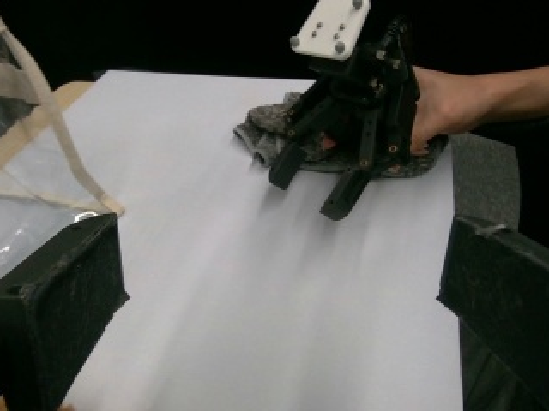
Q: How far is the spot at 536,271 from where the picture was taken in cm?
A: Roughly 7.3 cm.
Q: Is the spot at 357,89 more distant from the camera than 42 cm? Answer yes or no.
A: No.
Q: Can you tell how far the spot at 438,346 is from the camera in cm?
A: Roughly 26.7 cm.
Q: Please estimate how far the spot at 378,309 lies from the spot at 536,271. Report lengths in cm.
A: Roughly 22.7 cm.
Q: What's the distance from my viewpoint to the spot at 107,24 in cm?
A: Roughly 64.7 cm.
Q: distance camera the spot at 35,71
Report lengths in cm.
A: Roughly 24.2 cm.
